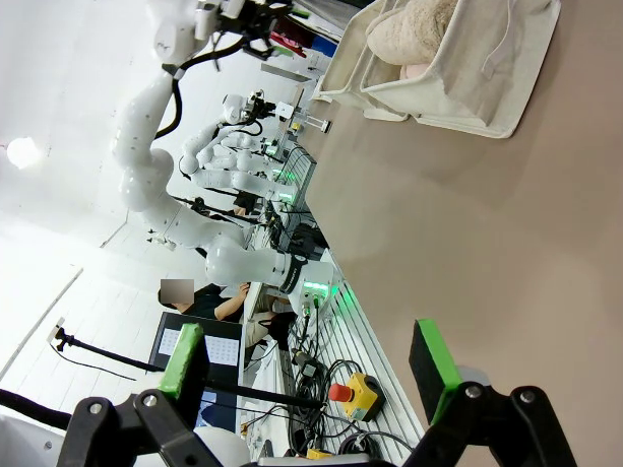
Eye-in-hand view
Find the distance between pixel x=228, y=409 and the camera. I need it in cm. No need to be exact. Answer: 119 cm
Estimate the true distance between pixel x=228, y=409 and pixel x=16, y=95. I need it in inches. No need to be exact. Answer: 195 in
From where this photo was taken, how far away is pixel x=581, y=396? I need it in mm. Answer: 210 mm
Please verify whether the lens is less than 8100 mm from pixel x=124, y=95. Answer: yes
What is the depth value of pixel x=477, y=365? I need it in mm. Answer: 333 mm
